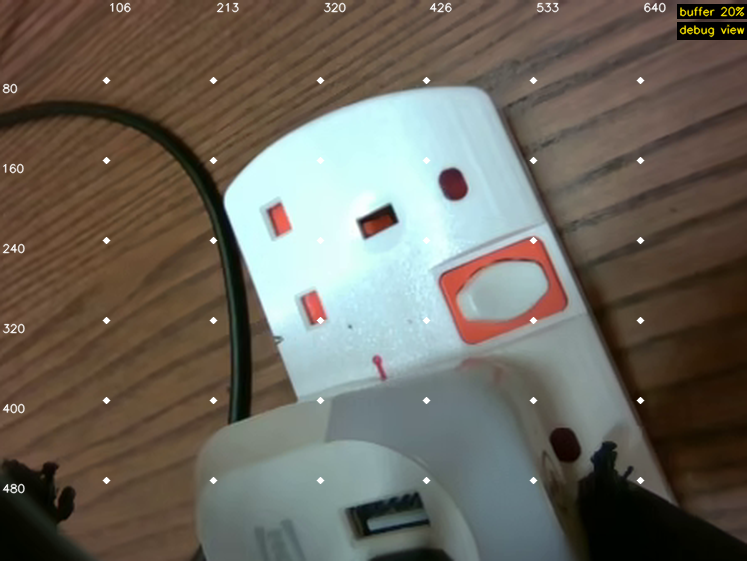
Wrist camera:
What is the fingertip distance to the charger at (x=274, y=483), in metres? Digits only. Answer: 0.009
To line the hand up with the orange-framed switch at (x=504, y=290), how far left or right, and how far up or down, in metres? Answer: right: 0.037, up: 0.028
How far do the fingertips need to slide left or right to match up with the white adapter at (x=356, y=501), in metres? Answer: right: 0.006
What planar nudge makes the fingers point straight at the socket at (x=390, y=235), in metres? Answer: right: 0.015, up: 0.036
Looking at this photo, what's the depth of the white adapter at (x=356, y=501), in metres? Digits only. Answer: 0.085
